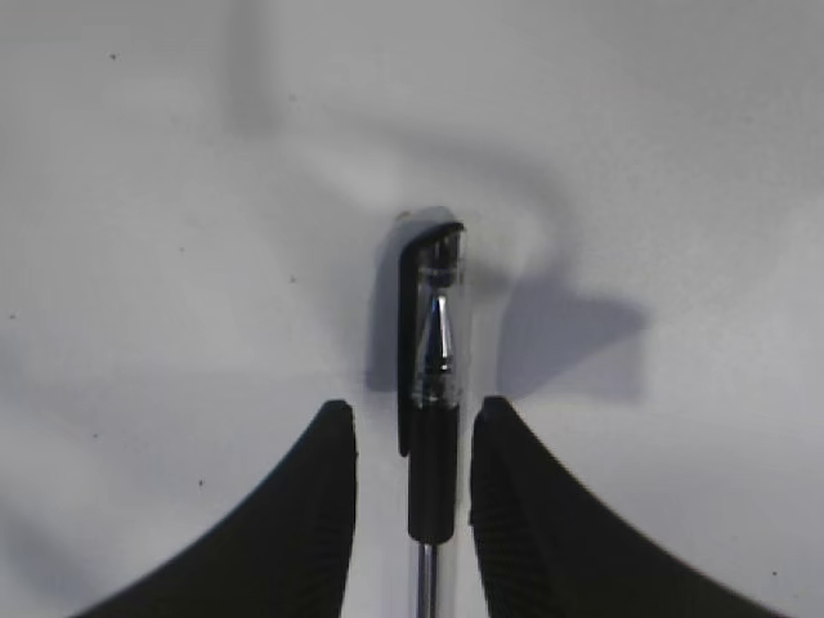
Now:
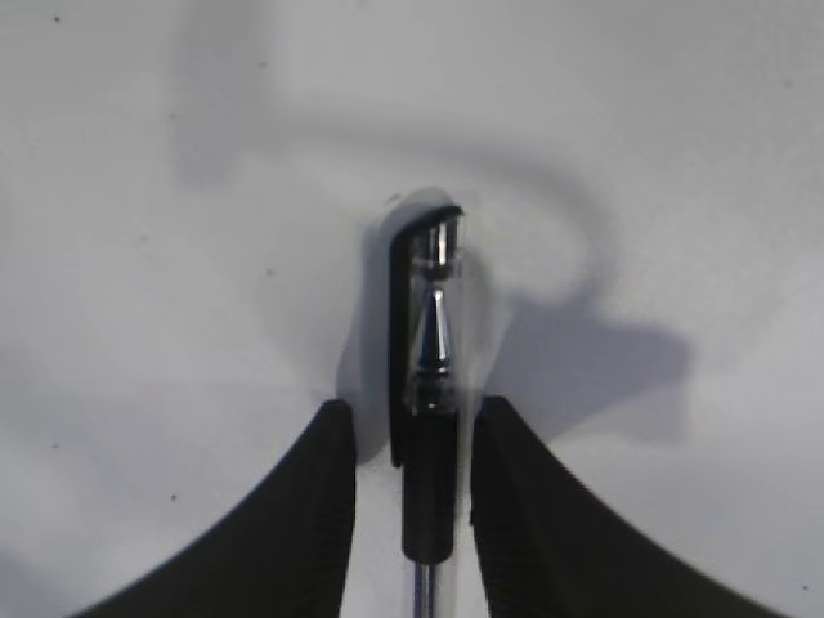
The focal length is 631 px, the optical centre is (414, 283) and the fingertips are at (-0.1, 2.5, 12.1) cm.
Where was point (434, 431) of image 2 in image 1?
[436, 424]
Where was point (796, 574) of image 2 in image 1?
[762, 560]
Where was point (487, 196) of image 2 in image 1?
[486, 210]
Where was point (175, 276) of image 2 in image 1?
[211, 278]
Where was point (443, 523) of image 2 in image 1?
[445, 506]
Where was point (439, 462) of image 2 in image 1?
[442, 451]
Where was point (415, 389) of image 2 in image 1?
[420, 385]
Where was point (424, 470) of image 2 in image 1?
[428, 457]
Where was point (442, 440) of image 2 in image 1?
[444, 432]
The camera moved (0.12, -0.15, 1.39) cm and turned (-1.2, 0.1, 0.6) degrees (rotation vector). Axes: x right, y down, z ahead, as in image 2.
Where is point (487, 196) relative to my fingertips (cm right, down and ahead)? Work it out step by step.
Match in image 1: (486, 210)
Lens distortion: small
With the camera's turn undone = (486, 210) rotated by (1.2, -0.1, -0.6) degrees = (484, 196)
Parallax in x = 484 - 487 = -3 px, too small to triangulate
Depth by eye: about 11.1 cm
Right of the camera = (x - centre x) * depth / focal length = (487 - 414) * 11.1 / 631 = 1.3 cm
Down from the camera = (y - centre y) * depth / focal length = (196 - 283) * 11.1 / 631 = -1.5 cm
From the fingertips = (right, down, depth) - fingertips = (1.3, -1.5, 11.1) - (-0.1, 2.5, 12.1) = (1.4, -4.0, -1.0) cm
If I closed now, would that point be between the fingertips? no
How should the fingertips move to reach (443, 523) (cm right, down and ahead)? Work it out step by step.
Match in image 1: (445, 506)
Lens distortion: small
With the camera's turn undone = (445, 506) rotated by (1.2, -0.1, -0.6) degrees = (446, 491)
Parallax in y = 491 - 523 = -32 px
Pixels from centre = 491 - 283 = 208 px
Depth = (focal length * move down - pixels from centre * move ahead) / parallax = (631 * (-0.15) - 208 * 1.39) / (-32) = (-94.65 - 289.12) / (-32) = -383.77 / (-32) = 12.0 cm
Right of the camera = (x - centre x) * depth / focal length = (443 - 414) * 12.0 / 631 = 0.6 cm
Down from the camera = (y - centre y) * depth / focal length = (523 - 283) * 12.0 / 631 = 4.6 cm
From the fingertips = (right, down, depth) - fingertips = (0.6, 4.6, 12.0) - (-0.1, 2.5, 12.1) = (0.7, 2.1, -0.1) cm
If I closed now, would that point be between the fingertips? maybe
